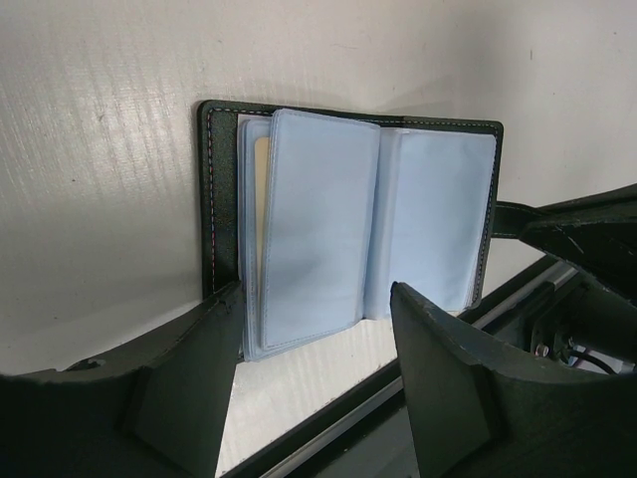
[request] Say the depth of the spot at pixel 619,213. No need to be exact.
[reply] 0.18 m
[request] Say the depth of the spot at pixel 53,284. No need to be exact.
[reply] 0.11 m
[request] Say the depth of the spot at pixel 165,438. No need to be exact.
[reply] 0.07 m
[request] Say the depth of the spot at pixel 168,138. No need to be exact.
[reply] 0.12 m
[request] Say the depth of the spot at pixel 178,196. No need to be exact.
[reply] 0.13 m
[request] Say the depth of the spot at pixel 435,429. No need to be exact.
[reply] 0.09 m
[request] the camera and the spot at pixel 123,299 more than 0.3 m apart? Answer yes or no.
[reply] no
[request] What's the 3D distance the spot at pixel 165,438 to the spot at pixel 168,138? No need to be exact.
[reply] 0.09 m
